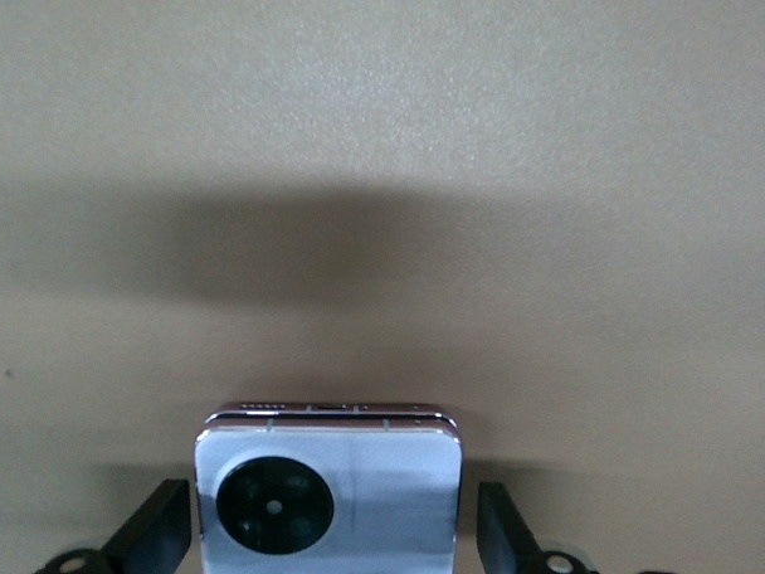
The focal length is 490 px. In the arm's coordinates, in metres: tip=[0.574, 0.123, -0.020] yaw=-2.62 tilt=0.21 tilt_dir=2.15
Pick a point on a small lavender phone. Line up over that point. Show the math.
Small lavender phone: at (337, 491)
Spot straight below the gripper: (335, 492)
Offset right in the image: about 0.002 m
Offset up in the image: about 0.020 m
Image right, in the arm's axes = (cos(yaw), sin(yaw)) = (cos(-2.62), sin(-2.62)) = (-0.867, -0.498)
Image up, in the arm's axes = (-sin(yaw), cos(yaw)) = (0.498, -0.867)
Move = offset right * image right + offset up * image up = 0.002 * (-0.867, -0.498) + 0.020 * (0.498, -0.867) = (0.008, -0.018) m
Goal = tip + move = (0.574, 0.123) + (0.008, -0.018) = (0.582, 0.105) m
Length of the move = sqrt(0.008^2 + (-0.018)^2) = 0.01970 m
Already lined up (within 0.02 m)? 0.01970 < 0.02, so yes
